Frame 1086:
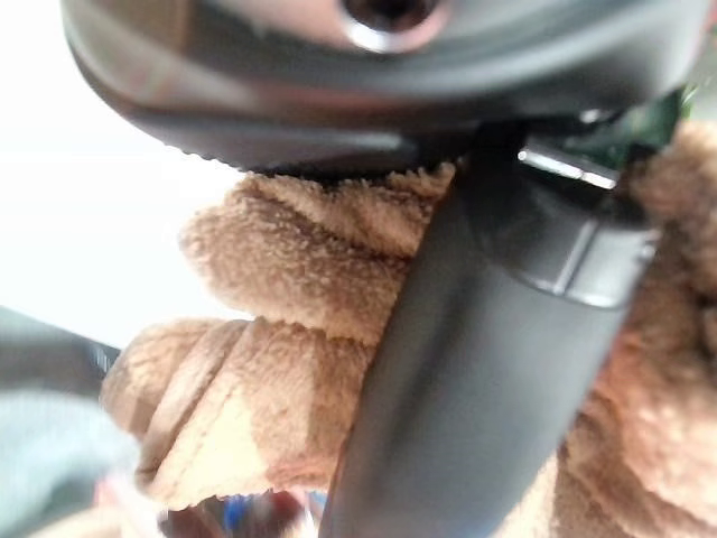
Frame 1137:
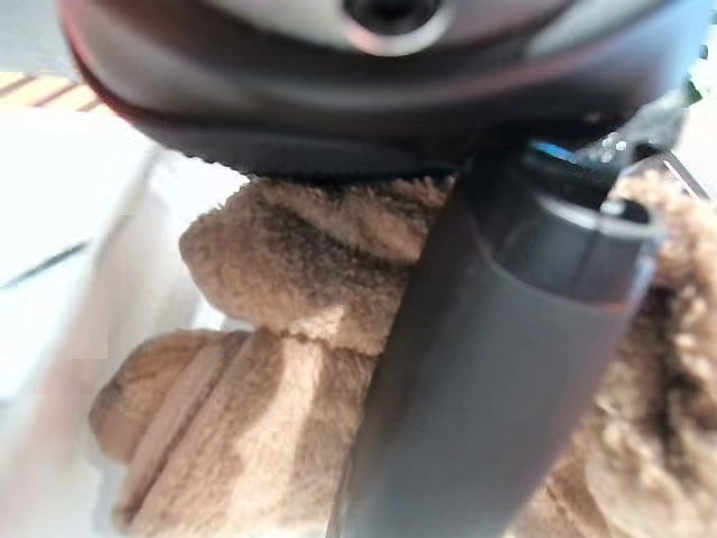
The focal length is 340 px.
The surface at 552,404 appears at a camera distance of 6.1 centimetres.
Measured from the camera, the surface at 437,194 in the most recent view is 7.3 centimetres away.
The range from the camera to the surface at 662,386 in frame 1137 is 6.7 centimetres.
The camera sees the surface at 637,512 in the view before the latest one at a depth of 7.5 centimetres.
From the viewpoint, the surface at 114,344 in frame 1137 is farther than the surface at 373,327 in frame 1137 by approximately 5.6 centimetres.
